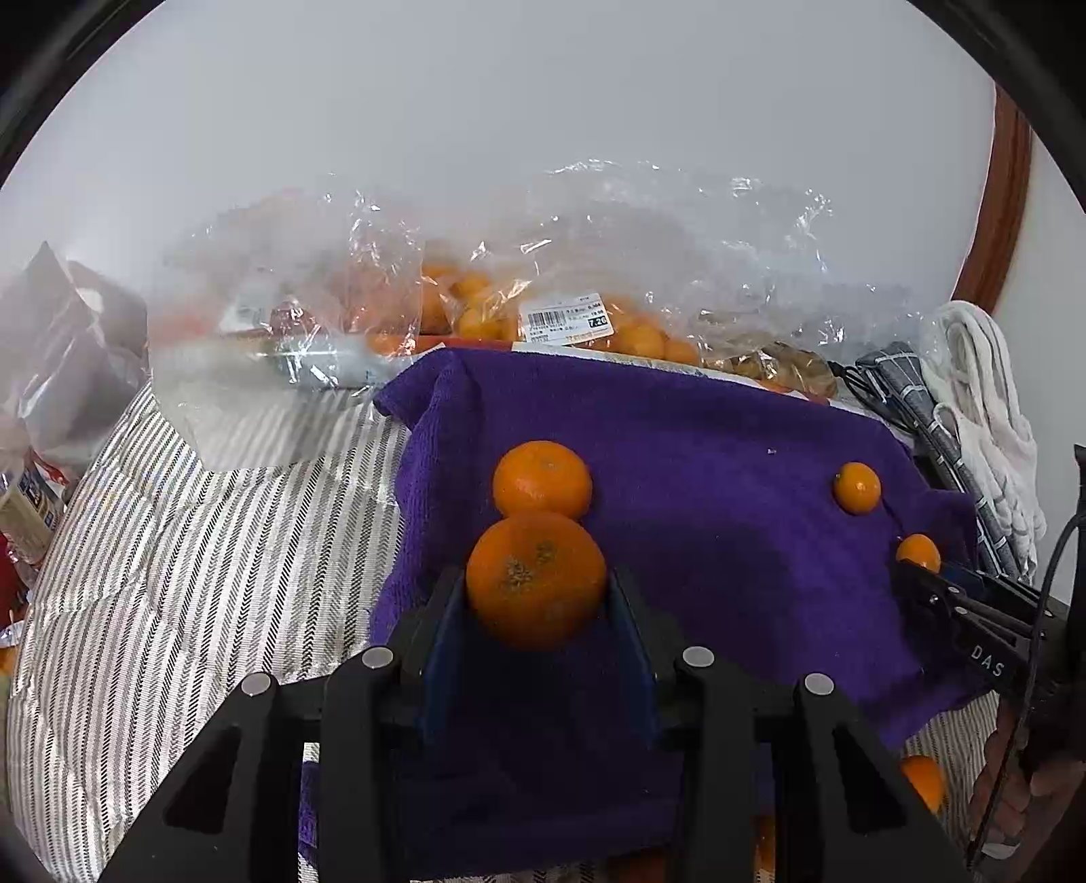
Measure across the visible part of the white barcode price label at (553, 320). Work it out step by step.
True size ≈ 5.8 cm
Edge pixels: (520, 324), (608, 316)
Size in pixels = √((608 − 520)² + (324 − 316)²) = 88 px
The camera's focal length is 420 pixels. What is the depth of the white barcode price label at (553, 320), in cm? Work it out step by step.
Distance = focal length × true size / size in pixels = 420 × 5.8 / 88 = 27.7 cm
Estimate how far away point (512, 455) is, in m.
0.165
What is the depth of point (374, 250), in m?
0.216
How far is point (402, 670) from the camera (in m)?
0.072
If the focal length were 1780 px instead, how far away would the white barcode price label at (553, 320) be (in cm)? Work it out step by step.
Distance = focal length × true size / size in pixels = 1780 × 5.8 / 88 = 117.3 cm
